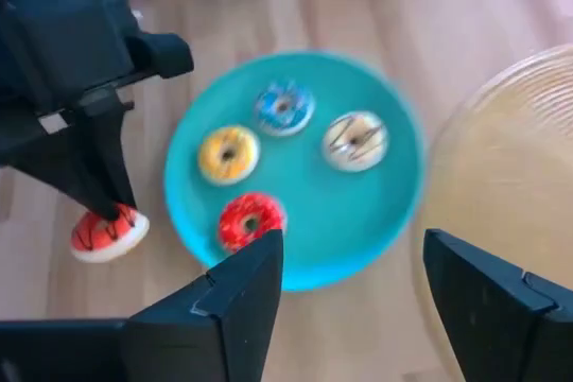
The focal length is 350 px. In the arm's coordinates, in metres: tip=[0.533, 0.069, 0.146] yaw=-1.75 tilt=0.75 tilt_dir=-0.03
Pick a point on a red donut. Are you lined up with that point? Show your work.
Red donut: pixel (247, 222)
Where the gripper would land, going straight down: (372, 295)
Offset right in the image ≈ -0.089 m
Offset up in the image ≈ 0.051 m
Image right, in the arm's axes = (cos(yaw), sin(yaw)) = (cos(-1.75), sin(-1.75)) = (-0.178, -0.984)
Image up, in the arm's axes = (-sin(yaw), cos(yaw)) = (0.984, -0.178)
Move = offset right × image right + offset up × image up = -0.089 × (-0.178, -0.984) + 0.051 × (0.984, -0.178) = (0.066, 0.078) m
Goal = tip + move = (0.533, 0.069) + (0.066, 0.078) = (0.599, 0.147) m
Distance to move = √(0.066² + 0.078²) = 0.102 m
Lined up (within 0.02 m)? 0.102 ≥ 0.02, so no
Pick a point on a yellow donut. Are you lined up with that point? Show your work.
Yellow donut: pixel (226, 154)
Where the gripper would land, going straight down: (372, 295)
Offset right in the image ≈ -0.111 m
Offset up in the image ≈ 0.107 m
Image right, in the arm's axes = (cos(yaw), sin(yaw)) = (cos(-1.75), sin(-1.75)) = (-0.178, -0.984)
Image up, in the arm's axes = (-sin(yaw), cos(yaw)) = (0.984, -0.178)
Move = offset right × image right + offset up × image up = -0.111 × (-0.178, -0.984) + 0.107 × (0.984, -0.178) = (0.125, 0.090) m
Goal = tip + move = (0.533, 0.069) + (0.125, 0.090) = (0.658, 0.159) m
Distance to move = √(0.125² + 0.090²) = 0.154 m
Lined up (within 0.02 m)? 0.154 ≥ 0.02, so no
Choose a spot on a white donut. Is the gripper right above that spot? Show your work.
White donut: pixel (353, 139)
Where the gripper would land, going straight down: (372, 295)
Offset right in the image ≈ -0.009 m
Offset up in the image ≈ 0.115 m
Image right, in the arm's axes = (cos(yaw), sin(yaw)) = (cos(-1.75), sin(-1.75)) = (-0.178, -0.984)
Image up, in the arm's axes = (-sin(yaw), cos(yaw)) = (0.984, -0.178)
Move = offset right × image right + offset up × image up = -0.009 × (-0.178, -0.984) + 0.115 × (0.984, -0.178) = (0.115, -0.012) m
Goal = tip + move = (0.533, 0.069) + (0.115, -0.012) = (0.648, 0.057) m
Distance to move = √(0.115² + (-0.012)²) = 0.116 m
Lined up (within 0.02 m)? 0.116 ≥ 0.02, so no
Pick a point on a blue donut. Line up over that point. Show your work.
Blue donut: pixel (282, 105)
Where the gripper would land, going straight down: (372, 295)
Offset right in the image ≈ -0.067 m
Offset up in the image ≈ 0.151 m
Image right, in the arm's axes = (cos(yaw), sin(yaw)) = (cos(-1.75), sin(-1.75)) = (-0.178, -0.984)
Image up, in the arm's axes = (-sin(yaw), cos(yaw)) = (0.984, -0.178)
Move = offset right × image right + offset up × image up = -0.067 × (-0.178, -0.984) + 0.151 × (0.984, -0.178) = (0.161, 0.039) m
Goal = tip + move = (0.533, 0.069) + (0.161, 0.039) = (0.694, 0.108) m
Distance to move = √(0.161² + 0.039²) = 0.166 m
Already lined up (within 0.02 m)? 0.166 ≥ 0.02, so no
